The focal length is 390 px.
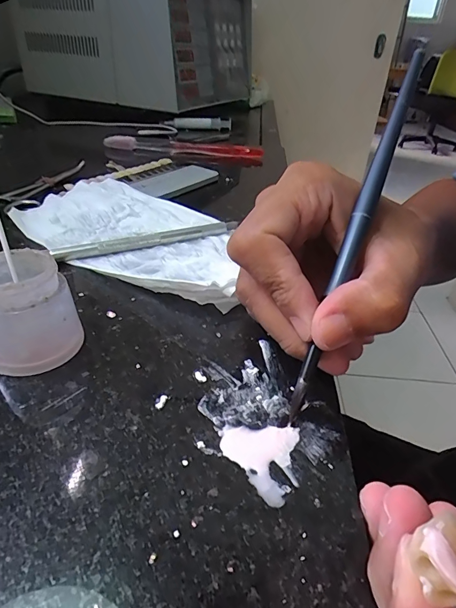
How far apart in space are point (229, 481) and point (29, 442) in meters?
0.069

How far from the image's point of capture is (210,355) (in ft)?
0.565

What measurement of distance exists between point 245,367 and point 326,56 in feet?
3.701

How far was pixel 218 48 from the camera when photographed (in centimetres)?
74.2

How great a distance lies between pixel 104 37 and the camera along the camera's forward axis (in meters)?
0.626

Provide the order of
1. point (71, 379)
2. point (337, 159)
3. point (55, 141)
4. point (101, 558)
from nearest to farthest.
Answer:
point (101, 558)
point (71, 379)
point (55, 141)
point (337, 159)

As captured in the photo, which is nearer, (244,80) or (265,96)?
(244,80)

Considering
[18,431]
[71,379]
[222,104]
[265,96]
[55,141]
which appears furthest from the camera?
[265,96]

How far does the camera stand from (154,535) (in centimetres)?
10.9

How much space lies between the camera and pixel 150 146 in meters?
0.468

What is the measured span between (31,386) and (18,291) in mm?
38

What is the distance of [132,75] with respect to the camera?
2.406 ft

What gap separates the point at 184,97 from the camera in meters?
0.672

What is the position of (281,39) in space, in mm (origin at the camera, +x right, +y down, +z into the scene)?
(129, -642, 937)

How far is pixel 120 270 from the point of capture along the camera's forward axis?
0.228m

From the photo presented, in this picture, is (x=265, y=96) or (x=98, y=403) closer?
(x=98, y=403)

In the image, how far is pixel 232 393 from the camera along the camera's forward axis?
0.155m

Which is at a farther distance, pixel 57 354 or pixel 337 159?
pixel 337 159

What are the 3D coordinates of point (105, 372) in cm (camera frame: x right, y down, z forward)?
(-5.1, 2.8, 16.0)

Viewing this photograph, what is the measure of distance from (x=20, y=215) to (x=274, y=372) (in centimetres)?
21.7

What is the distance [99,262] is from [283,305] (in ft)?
0.442

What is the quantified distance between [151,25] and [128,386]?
2.840 feet

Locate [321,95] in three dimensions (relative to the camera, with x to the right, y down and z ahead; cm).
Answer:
(25.9, -58.0, 107.2)
